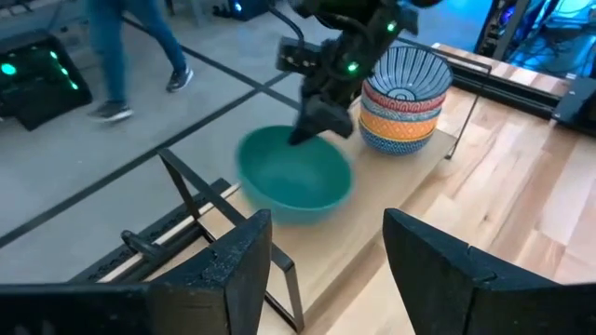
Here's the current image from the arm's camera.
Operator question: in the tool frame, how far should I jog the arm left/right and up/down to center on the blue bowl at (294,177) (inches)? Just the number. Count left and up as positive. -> [0.8, -3.8]
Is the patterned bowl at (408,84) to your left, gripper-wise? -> no
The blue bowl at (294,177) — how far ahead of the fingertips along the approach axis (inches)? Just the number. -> 11.5
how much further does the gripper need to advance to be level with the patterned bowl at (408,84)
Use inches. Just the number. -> 15.6
